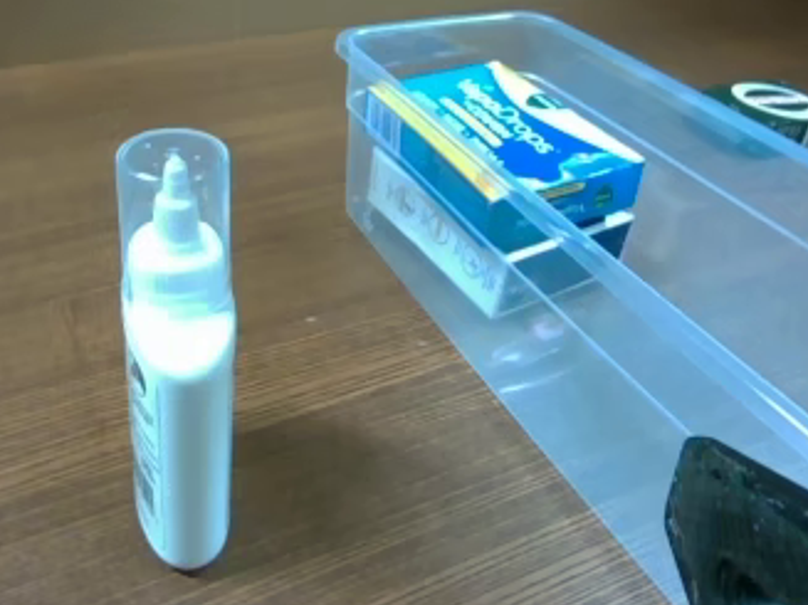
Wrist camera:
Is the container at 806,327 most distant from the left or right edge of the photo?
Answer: left
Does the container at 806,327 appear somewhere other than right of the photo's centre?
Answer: no
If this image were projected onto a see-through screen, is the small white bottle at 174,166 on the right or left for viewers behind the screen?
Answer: right
